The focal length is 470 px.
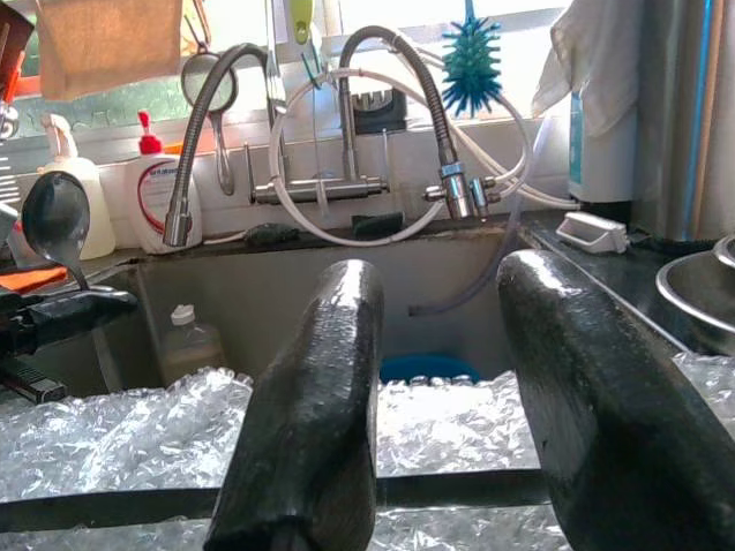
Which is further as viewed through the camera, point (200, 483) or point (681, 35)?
point (681, 35)

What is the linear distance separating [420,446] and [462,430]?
1.7 centimetres

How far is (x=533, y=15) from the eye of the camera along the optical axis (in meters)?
0.583

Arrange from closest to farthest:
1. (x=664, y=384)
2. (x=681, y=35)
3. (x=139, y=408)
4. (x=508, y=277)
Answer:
(x=664, y=384), (x=508, y=277), (x=139, y=408), (x=681, y=35)

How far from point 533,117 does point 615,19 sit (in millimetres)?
157

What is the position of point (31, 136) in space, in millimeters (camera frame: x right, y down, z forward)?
(-536, -222, 727)

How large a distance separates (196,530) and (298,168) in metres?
0.541

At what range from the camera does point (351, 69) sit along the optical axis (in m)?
0.552

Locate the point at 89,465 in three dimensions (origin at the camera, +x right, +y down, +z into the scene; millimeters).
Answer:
(-106, 73, 176)

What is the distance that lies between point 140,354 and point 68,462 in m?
0.490

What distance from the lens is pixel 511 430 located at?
16.5 centimetres

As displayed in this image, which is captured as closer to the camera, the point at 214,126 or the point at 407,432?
the point at 407,432

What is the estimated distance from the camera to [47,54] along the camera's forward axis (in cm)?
61.9

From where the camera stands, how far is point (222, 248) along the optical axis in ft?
2.066

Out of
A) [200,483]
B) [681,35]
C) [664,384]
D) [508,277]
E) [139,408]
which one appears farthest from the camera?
[681,35]

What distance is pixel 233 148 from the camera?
0.653 metres

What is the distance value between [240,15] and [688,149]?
1.893 ft

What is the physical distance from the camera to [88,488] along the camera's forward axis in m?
0.165

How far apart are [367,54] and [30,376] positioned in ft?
1.643

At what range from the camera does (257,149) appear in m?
0.629

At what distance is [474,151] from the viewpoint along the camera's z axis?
1.779 feet

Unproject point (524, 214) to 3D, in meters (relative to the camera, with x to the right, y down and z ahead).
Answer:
(0.199, -0.078, 0.582)

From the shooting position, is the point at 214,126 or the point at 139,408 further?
the point at 214,126
